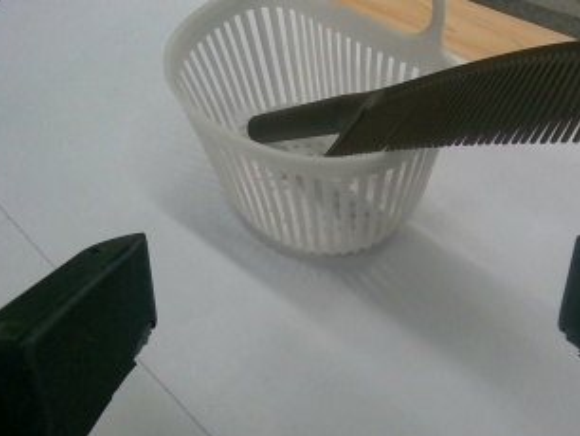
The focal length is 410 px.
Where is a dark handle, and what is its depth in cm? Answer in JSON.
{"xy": [323, 118], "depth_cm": 20.8}
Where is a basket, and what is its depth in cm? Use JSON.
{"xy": [264, 55], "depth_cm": 24.9}
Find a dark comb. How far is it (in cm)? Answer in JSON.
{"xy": [524, 97], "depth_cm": 12.4}
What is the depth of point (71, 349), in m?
0.063
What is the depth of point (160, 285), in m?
0.237
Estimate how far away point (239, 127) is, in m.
0.270
